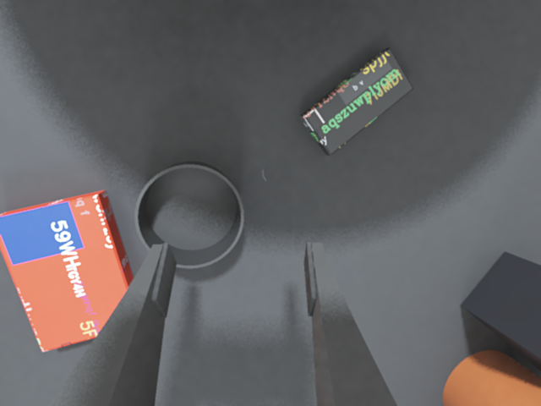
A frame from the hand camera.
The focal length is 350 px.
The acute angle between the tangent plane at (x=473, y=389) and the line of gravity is 1°.
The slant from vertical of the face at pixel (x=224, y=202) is 90°.
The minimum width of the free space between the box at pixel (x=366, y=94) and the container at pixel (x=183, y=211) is 0.04 meters.
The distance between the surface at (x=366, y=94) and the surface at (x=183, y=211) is 0.10 meters.
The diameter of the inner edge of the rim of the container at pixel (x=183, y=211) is 0.04 meters.
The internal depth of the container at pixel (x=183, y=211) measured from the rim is 0.02 meters.
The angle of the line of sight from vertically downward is 15°.
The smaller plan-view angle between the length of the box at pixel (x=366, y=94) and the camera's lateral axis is 38°.
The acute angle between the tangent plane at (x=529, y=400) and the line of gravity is 0°.
